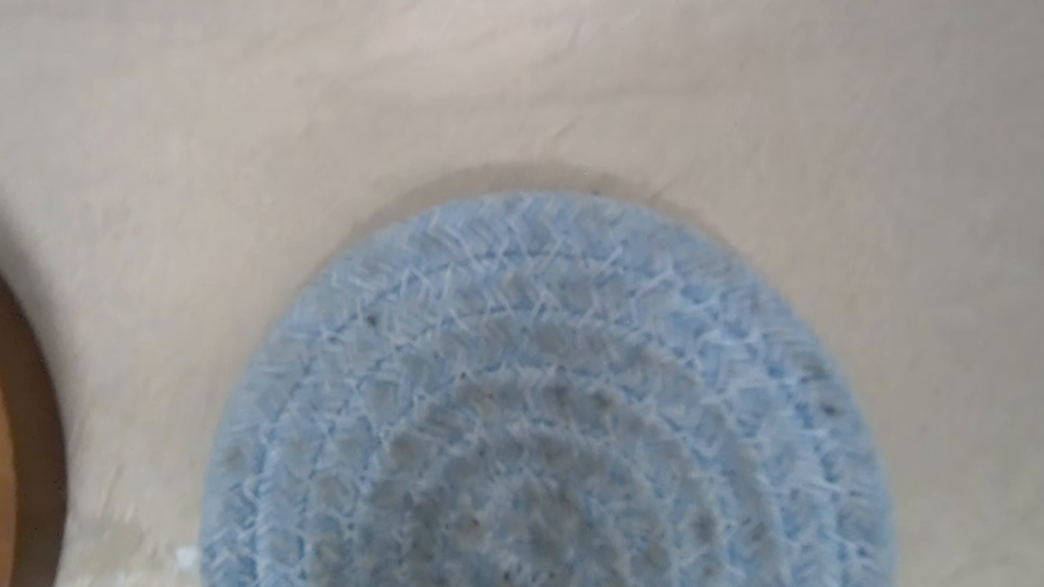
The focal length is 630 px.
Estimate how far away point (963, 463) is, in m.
0.100
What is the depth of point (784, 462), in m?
0.100
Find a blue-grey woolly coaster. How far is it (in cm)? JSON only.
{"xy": [537, 408], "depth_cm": 10.1}
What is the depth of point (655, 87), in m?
0.100
